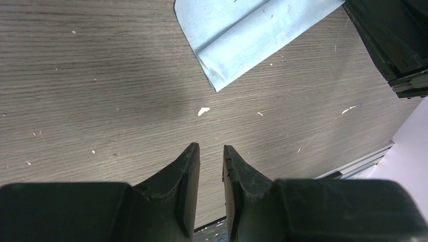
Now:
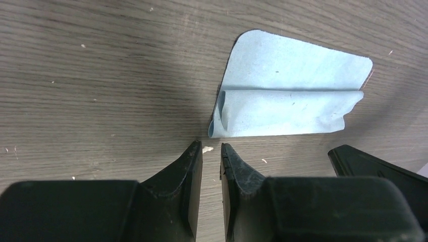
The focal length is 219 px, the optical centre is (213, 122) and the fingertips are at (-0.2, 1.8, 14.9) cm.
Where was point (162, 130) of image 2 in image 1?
[160, 98]
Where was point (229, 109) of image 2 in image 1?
[214, 65]
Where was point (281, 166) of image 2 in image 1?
[278, 117]
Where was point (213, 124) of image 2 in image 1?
[210, 80]
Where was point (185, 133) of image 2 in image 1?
[181, 98]
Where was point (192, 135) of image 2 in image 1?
[188, 98]
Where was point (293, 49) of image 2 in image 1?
out of view
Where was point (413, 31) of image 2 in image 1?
out of view
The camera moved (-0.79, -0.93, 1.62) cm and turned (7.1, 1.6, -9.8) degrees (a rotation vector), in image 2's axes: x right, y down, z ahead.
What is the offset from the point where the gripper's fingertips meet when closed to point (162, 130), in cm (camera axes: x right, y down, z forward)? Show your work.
Match in image 1: (160, 98)
Lens distortion: small
Corrected for the turn = (160, 98) rotated by (-7.1, -1.6, 9.8) degrees = (157, 116)
Shift in y = 116 - 130 = -14 px
Pixels from centre = 116 - 122 = -6 px
Depth = (focal length * move down - pixels from centre * move ahead) / shift = (219 * (-0.93) - (-6) * 1.62) / (-14) = (-203.67 - (-9.72)) / (-14) = -193.95 / (-14) = 13.9 cm
Right of the camera = (x - centre x) * depth / focal length = (162 - 213) * 13.9 / 219 = -3.2 cm
Down from the camera = (y - centre y) * depth / focal length = (130 - 122) * 13.9 / 219 = 0.5 cm
From the fingertips = (right, down, depth) - fingertips = (-3.2, 0.5, 13.9) - (-0.2, 1.8, 14.9) = (-3.0, -1.3, -1.0) cm
Would the fingertips close on that exact spot? maybe
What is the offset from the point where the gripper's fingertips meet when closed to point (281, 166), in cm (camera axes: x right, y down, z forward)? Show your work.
Match in image 1: (278, 117)
Lens distortion: small
Corrected for the turn = (278, 117) rotated by (-7.1, -1.6, 9.8) degrees = (269, 155)
Shift in x = 269 - 281 = -12 px
Pixels from centre = 269 - 213 = 56 px
Depth = (focal length * move right - pixels from centre * move ahead) / shift = (219 * (-0.79) - 56 * 1.62) / (-12) = (-173.01 - 90.72) / (-12) = -263.73 / (-12) = 22.0 cm
Right of the camera = (x - centre x) * depth / focal length = (281 - 213) * 22.0 / 219 = 6.8 cm
Down from the camera = (y - centre y) * depth / focal length = (166 - 122) * 22.0 / 219 = 4.4 cm
From the fingertips = (right, down, depth) - fingertips = (6.8, 4.4, 22.0) - (-0.2, 1.8, 14.9) = (7.0, 2.6, 7.1) cm
Would the fingertips close on that exact spot? no
